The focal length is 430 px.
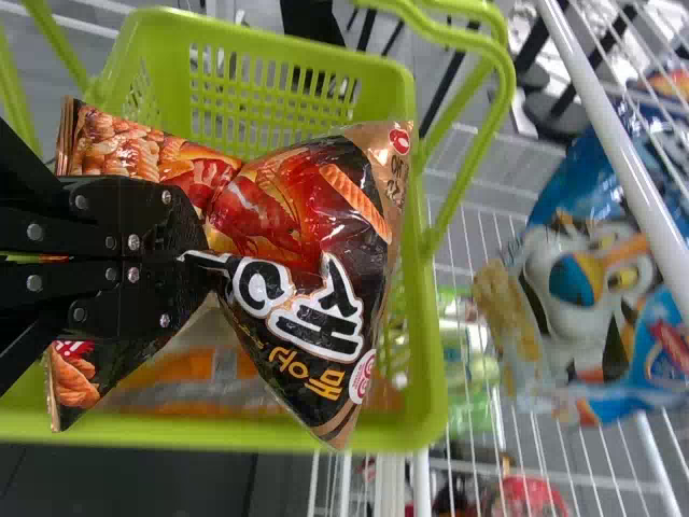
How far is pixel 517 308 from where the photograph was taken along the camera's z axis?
1.362ft

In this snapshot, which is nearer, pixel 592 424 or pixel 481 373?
pixel 592 424

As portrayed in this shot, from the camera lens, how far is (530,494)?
43.0 centimetres

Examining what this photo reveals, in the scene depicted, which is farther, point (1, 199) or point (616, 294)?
point (616, 294)

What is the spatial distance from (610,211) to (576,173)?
0.055m

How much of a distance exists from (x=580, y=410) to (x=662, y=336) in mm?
121

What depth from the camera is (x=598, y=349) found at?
34.1 cm

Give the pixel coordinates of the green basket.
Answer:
(430,366)

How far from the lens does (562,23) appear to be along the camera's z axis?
0.278 m

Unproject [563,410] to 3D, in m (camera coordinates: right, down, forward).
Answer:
(0.206, 0.149, 0.405)

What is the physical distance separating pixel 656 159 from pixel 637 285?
0.107 m

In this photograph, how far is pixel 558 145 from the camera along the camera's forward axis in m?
2.009

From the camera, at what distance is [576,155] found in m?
0.411

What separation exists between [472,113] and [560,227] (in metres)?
1.823

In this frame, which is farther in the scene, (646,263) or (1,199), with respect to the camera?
(646,263)

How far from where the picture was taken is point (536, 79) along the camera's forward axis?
2.255 m

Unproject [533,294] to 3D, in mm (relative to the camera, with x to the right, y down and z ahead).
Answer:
(175, 37, 401)

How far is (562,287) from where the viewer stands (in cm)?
37.6
